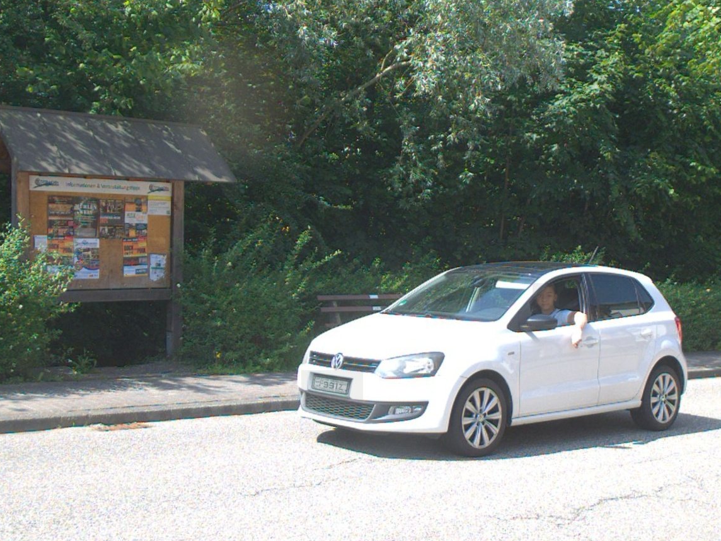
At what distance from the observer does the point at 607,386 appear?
28.0 ft

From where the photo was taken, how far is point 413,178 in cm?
1566

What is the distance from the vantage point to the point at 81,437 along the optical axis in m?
7.95

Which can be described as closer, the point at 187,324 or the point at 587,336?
the point at 587,336

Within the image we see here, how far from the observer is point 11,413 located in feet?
27.0

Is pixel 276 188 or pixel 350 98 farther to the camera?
pixel 350 98

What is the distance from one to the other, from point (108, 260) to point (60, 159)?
1455mm

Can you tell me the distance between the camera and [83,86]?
12.3 metres

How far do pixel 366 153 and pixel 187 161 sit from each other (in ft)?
23.5

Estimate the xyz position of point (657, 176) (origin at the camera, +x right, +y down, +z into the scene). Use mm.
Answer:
(5082, -1534, 17268)

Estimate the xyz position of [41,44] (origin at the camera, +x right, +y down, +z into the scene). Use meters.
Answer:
(-3.86, -2.60, 12.53)

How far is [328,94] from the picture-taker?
1793 cm

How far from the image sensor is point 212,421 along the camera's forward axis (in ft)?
29.2

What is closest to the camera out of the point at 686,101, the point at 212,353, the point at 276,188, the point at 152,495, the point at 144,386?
the point at 152,495

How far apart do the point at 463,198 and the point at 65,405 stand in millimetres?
10114

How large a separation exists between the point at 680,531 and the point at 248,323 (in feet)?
21.9

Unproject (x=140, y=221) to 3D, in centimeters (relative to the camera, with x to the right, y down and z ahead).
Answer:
(-252, -53, 1178)

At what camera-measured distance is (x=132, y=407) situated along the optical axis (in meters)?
8.87

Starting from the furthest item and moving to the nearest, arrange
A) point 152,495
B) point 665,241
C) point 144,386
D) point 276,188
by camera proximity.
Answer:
point 665,241
point 276,188
point 144,386
point 152,495

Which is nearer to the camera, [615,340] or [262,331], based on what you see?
[615,340]

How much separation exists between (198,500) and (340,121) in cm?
1276

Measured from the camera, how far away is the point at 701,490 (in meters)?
6.88

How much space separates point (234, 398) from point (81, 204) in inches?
122
